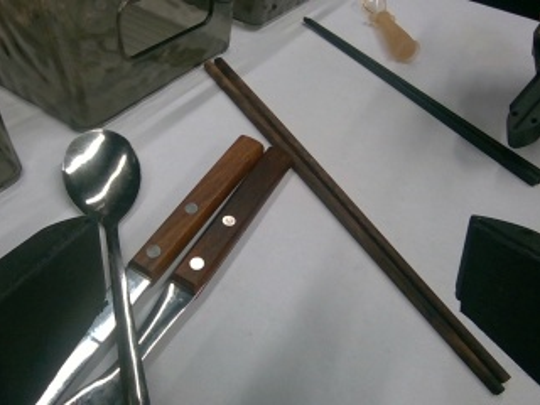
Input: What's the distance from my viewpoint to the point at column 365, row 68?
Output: 31.0 centimetres
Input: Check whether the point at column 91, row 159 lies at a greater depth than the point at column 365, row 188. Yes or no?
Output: No
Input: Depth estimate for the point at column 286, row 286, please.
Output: 16.0 centimetres
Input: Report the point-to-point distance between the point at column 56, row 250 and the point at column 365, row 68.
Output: 29.8 centimetres
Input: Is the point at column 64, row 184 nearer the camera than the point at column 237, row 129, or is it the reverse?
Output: The point at column 64, row 184
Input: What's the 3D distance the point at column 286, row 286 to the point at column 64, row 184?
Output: 11.2 centimetres
